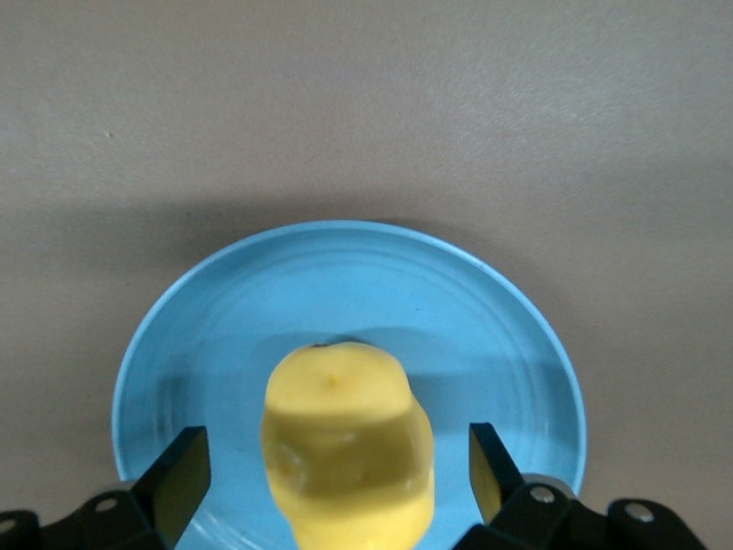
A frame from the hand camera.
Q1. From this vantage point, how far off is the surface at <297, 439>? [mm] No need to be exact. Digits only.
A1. 141

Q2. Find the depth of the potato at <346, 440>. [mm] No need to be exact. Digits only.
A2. 140

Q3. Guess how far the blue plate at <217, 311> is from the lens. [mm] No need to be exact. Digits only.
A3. 181

